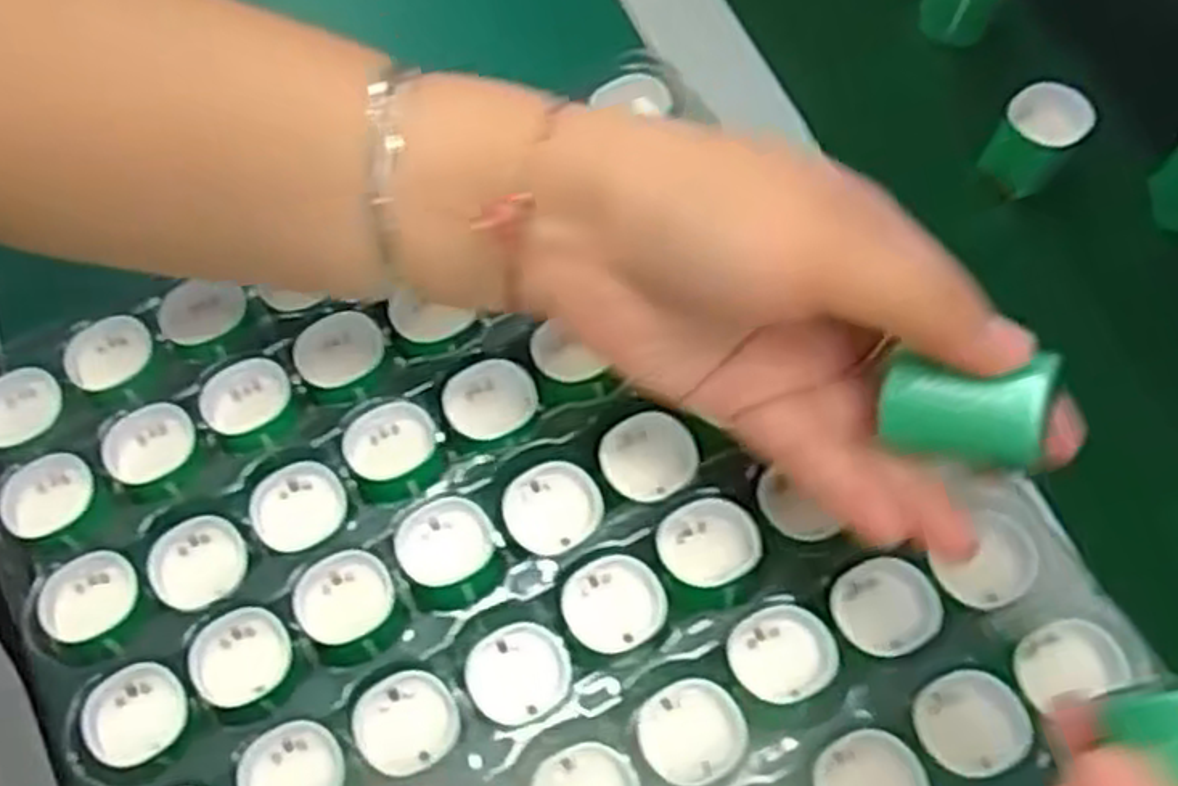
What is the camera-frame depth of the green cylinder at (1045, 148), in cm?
43.7
